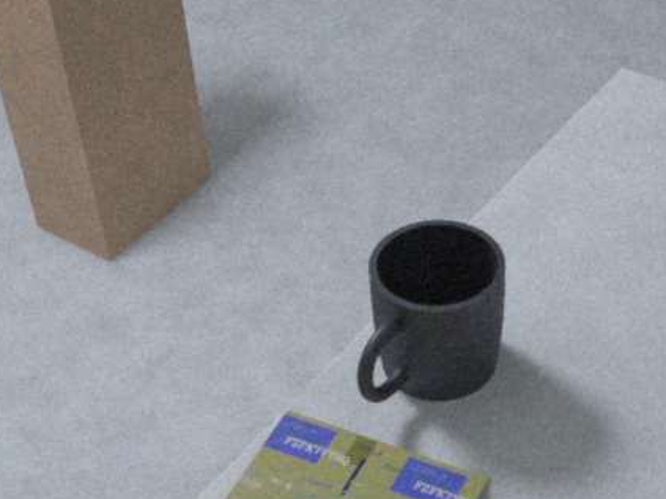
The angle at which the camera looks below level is 41 deg.
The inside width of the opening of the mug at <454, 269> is 7.4 centimeters.
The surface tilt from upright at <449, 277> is 3 deg.
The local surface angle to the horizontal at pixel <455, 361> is 87 deg.
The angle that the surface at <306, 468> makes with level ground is 0 deg.
